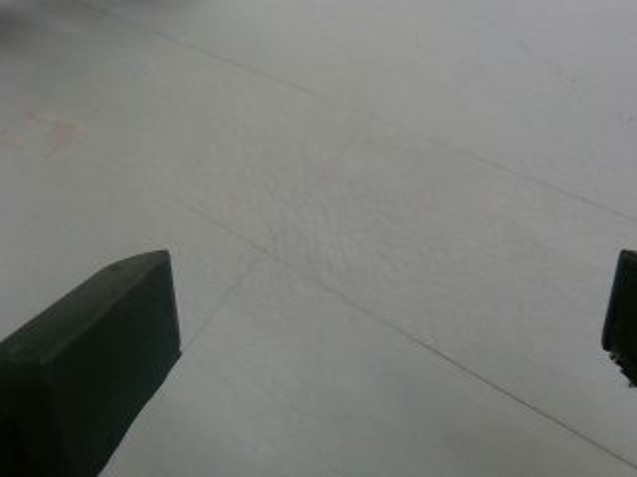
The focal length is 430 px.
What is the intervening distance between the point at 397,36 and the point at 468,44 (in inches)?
1.68

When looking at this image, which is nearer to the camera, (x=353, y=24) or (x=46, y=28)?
(x=353, y=24)

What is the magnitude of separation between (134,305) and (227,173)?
6.21 inches

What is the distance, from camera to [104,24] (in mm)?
310

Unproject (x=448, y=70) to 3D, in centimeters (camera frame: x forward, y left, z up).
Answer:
(23.7, -7.3, 9.4)

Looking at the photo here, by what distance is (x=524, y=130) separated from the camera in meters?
0.209

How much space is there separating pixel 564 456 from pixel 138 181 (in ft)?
0.745

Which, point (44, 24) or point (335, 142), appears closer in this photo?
point (335, 142)

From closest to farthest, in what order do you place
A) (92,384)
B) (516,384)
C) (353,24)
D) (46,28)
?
(92,384) → (516,384) → (353,24) → (46,28)

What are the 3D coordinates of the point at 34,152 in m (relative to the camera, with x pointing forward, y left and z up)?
(0.259, 0.162, 0.050)

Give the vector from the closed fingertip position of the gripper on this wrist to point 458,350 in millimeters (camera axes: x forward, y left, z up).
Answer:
(54, -38, -37)

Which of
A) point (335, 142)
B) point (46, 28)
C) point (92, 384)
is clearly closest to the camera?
point (92, 384)

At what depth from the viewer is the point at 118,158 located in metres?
0.246

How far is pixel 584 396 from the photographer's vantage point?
0.492ft

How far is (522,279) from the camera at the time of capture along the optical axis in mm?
174

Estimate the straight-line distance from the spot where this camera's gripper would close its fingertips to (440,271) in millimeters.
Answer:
79

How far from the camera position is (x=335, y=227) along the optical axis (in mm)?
201

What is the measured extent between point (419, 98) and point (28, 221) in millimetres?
215

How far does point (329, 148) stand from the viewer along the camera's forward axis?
0.734ft

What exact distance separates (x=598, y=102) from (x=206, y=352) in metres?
0.225

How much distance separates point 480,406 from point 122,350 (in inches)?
5.12

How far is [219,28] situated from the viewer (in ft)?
0.943

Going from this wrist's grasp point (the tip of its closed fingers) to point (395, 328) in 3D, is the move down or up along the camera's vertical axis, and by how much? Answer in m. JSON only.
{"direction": "down", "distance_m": 0.030}

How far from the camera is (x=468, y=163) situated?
0.205 meters

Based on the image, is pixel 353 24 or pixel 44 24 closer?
pixel 353 24

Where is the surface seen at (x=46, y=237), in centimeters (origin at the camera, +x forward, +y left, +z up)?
(22.7, 13.6, 0.1)

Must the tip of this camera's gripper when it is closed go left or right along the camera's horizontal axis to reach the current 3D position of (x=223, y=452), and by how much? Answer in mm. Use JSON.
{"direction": "left", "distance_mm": 52}
